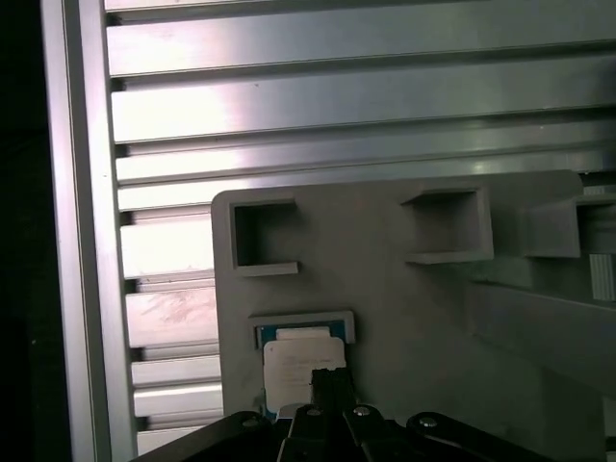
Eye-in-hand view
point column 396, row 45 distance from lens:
23cm.
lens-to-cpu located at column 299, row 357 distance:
20cm.
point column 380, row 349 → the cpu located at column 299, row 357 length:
5cm.
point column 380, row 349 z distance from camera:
22cm.
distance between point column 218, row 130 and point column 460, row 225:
15cm.
